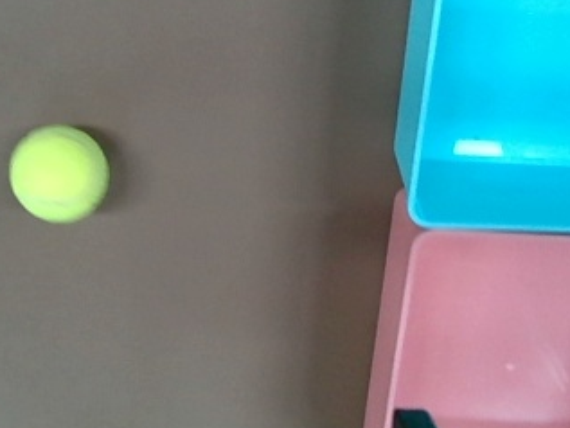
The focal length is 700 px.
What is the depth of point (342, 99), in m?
0.502
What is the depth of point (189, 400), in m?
0.591
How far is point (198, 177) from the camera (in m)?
0.524
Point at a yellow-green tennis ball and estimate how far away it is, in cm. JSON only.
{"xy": [58, 171], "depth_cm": 47.2}
